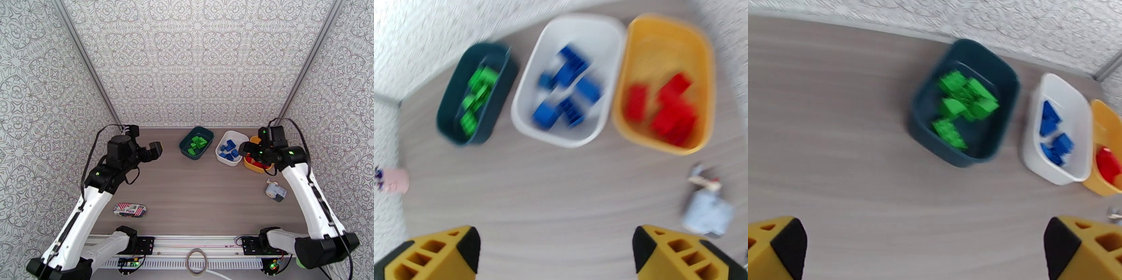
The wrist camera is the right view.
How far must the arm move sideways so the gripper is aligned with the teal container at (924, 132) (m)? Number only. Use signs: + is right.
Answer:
0.013
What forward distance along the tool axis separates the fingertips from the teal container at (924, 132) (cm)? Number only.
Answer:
30.5
